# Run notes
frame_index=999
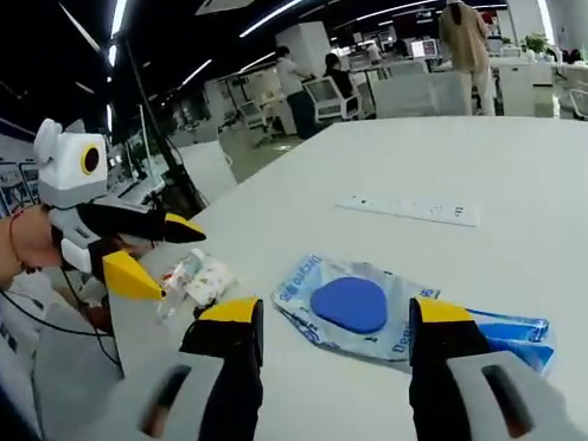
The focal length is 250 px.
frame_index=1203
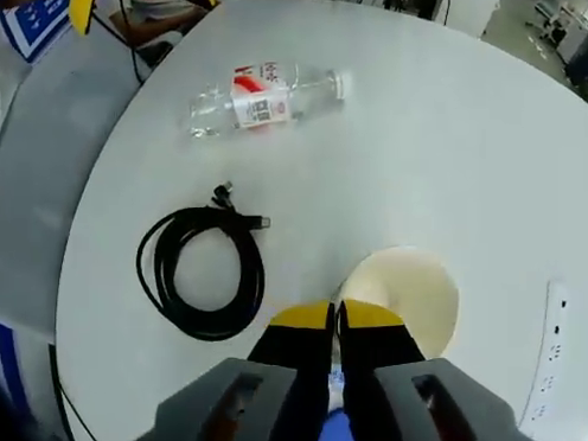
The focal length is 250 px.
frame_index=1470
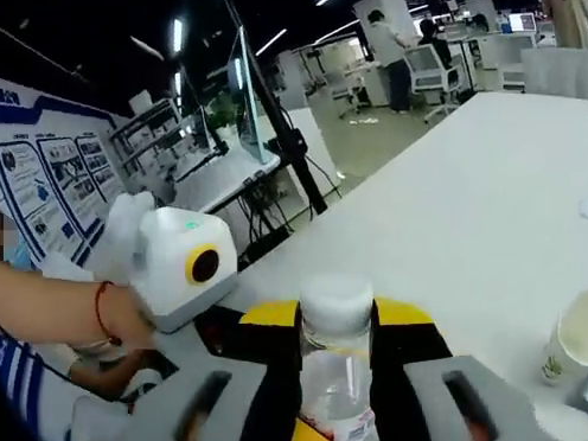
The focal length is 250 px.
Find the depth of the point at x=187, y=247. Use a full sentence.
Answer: The range from the camera to the point at x=187, y=247 is 5.0 inches.
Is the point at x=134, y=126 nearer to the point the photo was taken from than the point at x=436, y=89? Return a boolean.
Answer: false
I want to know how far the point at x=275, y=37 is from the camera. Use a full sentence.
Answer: From the lens, the point at x=275, y=37 is about 166.5 inches away.
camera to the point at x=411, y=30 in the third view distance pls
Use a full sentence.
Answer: The point at x=411, y=30 in the third view is at a depth of 147.5 inches.
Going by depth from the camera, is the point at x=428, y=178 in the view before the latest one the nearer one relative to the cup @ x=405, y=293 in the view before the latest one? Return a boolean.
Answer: false
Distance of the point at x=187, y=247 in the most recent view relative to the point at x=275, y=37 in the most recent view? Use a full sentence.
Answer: The Euclidean distance from the point at x=275, y=37 in the most recent view to the point at x=187, y=247 in the most recent view measures 221.0 inches.
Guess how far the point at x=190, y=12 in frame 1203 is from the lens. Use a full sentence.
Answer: Seen from the camera, the point at x=190, y=12 in frame 1203 lies at a depth of 21.9 inches.
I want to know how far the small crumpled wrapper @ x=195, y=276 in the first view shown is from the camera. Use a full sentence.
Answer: The small crumpled wrapper @ x=195, y=276 in the first view shown is at a depth of 15.8 inches.
